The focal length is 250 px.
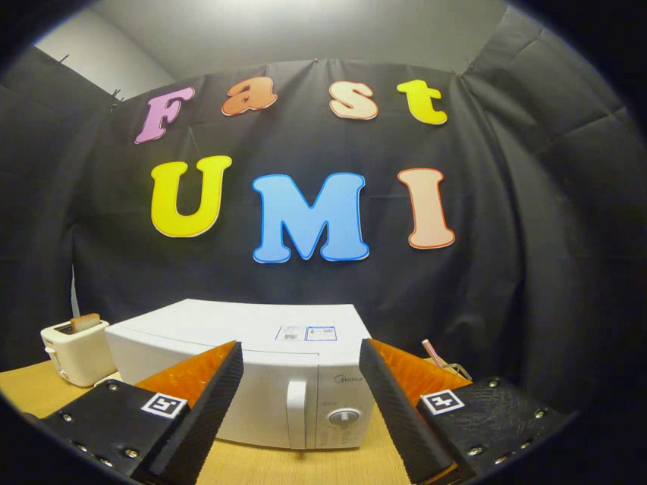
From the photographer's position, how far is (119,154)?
27.96 inches

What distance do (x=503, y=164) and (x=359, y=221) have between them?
1.848ft

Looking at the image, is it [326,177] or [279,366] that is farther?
[326,177]

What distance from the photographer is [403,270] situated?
695mm

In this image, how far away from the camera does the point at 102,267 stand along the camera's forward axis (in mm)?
651

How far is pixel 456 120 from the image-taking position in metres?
0.727

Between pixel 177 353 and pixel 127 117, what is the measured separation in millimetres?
1228

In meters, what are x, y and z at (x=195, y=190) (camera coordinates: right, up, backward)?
(-0.414, 0.197, -0.717)

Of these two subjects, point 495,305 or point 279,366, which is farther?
point 495,305

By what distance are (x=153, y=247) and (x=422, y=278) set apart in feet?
2.807

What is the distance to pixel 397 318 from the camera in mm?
672

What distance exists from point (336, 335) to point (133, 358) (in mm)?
289

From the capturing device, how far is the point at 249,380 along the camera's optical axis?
23.0cm

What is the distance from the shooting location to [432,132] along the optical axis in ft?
2.455

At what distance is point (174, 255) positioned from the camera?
68.5 centimetres

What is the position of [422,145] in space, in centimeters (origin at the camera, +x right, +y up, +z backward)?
(34.2, 37.9, -74.2)

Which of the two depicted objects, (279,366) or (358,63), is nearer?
(279,366)

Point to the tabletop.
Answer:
(296, 475)

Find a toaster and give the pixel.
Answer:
(76, 352)

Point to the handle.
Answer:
(296,414)
